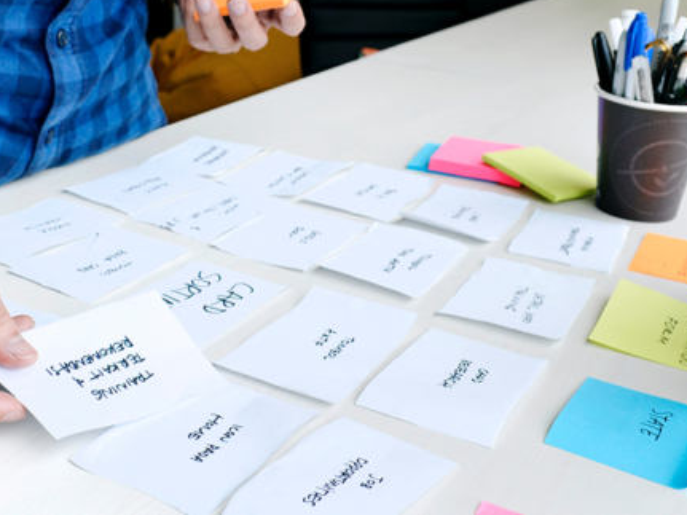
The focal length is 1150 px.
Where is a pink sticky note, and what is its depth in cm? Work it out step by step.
Position in the image: (471, 160)
Endpoints: (434, 153), (518, 182)
Size in the image = √((518 − 434)² + (182 − 153)²) = 89 px
True size ≈ 6.5 cm
Depth = focal length × true size ÷ size in the image = 1150 × 6.5 ÷ 89 = 84.0 cm
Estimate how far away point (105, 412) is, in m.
0.528
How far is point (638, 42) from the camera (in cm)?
72.0
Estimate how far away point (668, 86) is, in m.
0.717
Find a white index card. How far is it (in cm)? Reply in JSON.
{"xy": [109, 367], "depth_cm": 55.3}
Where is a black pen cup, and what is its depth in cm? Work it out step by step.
Position in the image: (646, 155)
Endpoints: (625, 217), (663, 106)
Size in the image = √((663 − 625)² + (217 − 106)²) = 117 px
True size ≈ 7.6 cm
Depth = focal length × true size ÷ size in the image = 1150 × 7.6 ÷ 117 = 74.7 cm
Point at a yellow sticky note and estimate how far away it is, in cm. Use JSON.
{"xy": [670, 332], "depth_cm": 61.1}
